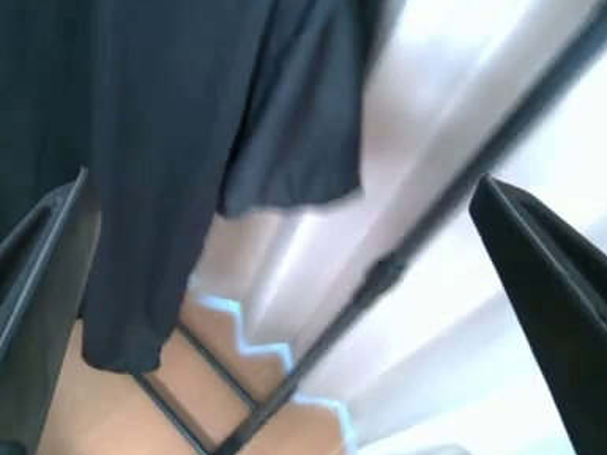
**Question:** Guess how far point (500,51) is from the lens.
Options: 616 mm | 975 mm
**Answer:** 616 mm

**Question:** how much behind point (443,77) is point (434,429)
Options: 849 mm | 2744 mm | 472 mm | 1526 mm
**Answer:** 472 mm

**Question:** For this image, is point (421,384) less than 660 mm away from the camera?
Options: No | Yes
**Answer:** No

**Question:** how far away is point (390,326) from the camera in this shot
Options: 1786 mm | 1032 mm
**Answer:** 1032 mm

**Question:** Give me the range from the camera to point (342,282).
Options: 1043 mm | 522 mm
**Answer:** 1043 mm

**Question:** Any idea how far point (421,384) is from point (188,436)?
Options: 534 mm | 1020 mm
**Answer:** 534 mm

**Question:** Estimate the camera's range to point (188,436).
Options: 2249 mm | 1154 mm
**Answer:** 1154 mm

